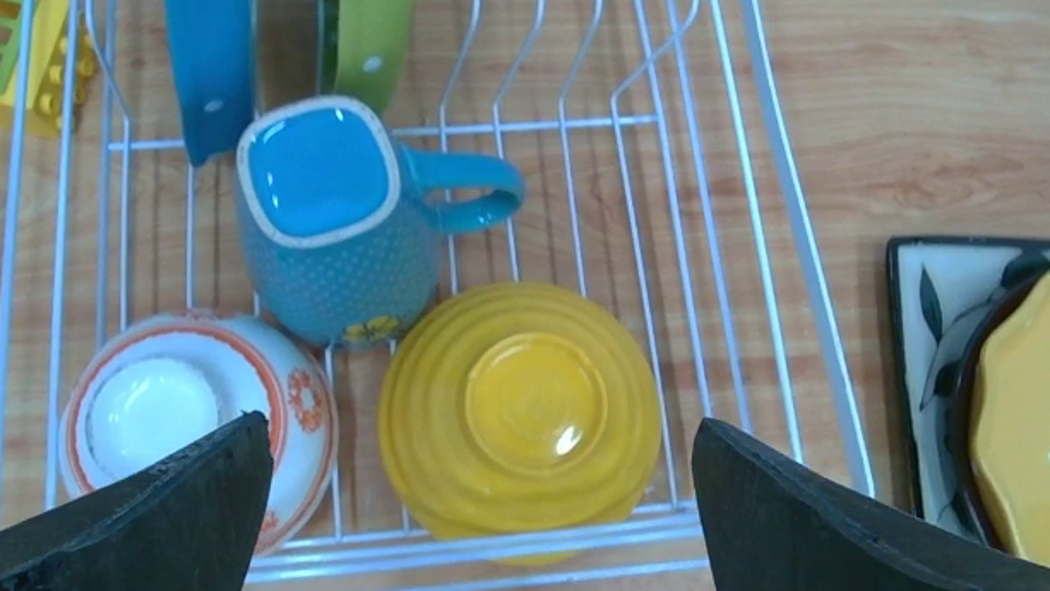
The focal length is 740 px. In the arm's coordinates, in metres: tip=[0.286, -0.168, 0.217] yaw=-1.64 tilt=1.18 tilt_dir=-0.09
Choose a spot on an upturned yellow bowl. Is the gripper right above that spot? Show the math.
Upturned yellow bowl: at (519, 411)
Going straight down, the gripper lands at: (457, 500)
Offset right in the picture ≈ 0.023 m
Offset up in the picture ≈ 0.032 m
Picture right, in the arm's axes = (cos(yaw), sin(yaw)) = (cos(-1.64), sin(-1.64)) = (-0.069, -0.998)
Picture up, in the arm's axes = (-sin(yaw), cos(yaw)) = (0.998, -0.069)
Move = offset right * picture right + offset up * picture up = 0.023 * (-0.069, -0.998) + 0.032 * (0.998, -0.069) = (0.030, -0.025) m
Goal = tip + move = (0.286, -0.168) + (0.030, -0.025) = (0.316, -0.193) m
Distance to move = sqrt(0.030^2 + (-0.025)^2) = 0.039 m
Lined up (within 0.02 m)? 0.039 >= 0.02, so no
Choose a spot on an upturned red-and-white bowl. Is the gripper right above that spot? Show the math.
Upturned red-and-white bowl: at (178, 420)
Going straight down, the gripper lands at: (457, 500)
Offset right in the picture ≈ -0.100 m
Offset up in the picture ≈ 0.023 m
Picture right, in the arm's axes = (cos(yaw), sin(yaw)) = (cos(-1.64), sin(-1.64)) = (-0.069, -0.998)
Picture up, in the arm's axes = (-sin(yaw), cos(yaw)) = (0.998, -0.069)
Move = offset right * picture right + offset up * picture up = -0.100 * (-0.069, -0.998) + 0.023 * (0.998, -0.069) = (0.030, 0.098) m
Goal = tip + move = (0.286, -0.168) + (0.030, 0.098) = (0.316, -0.070) m
Distance to move = sqrt(0.030^2 + 0.098^2) = 0.102 m
Lined up (within 0.02 m)? 0.102 >= 0.02, so no
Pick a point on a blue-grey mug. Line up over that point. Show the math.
Blue-grey mug: at (331, 221)
Going straight down, the gripper lands at: (457, 500)
Offset right in the picture ≈ -0.045 m
Offset up in the picture ≈ 0.079 m
Picture right, in the arm's axes = (cos(yaw), sin(yaw)) = (cos(-1.64), sin(-1.64)) = (-0.069, -0.998)
Picture up, in the arm's axes = (-sin(yaw), cos(yaw)) = (0.998, -0.069)
Move = offset right * picture right + offset up * picture up = -0.045 * (-0.069, -0.998) + 0.079 * (0.998, -0.069) = (0.082, 0.039) m
Goal = tip + move = (0.286, -0.168) + (0.082, 0.039) = (0.368, -0.129) m
Distance to move = sqrt(0.082^2 + 0.039^2) = 0.091 m
Lined up already (within 0.02 m)? 0.091 >= 0.02, so no
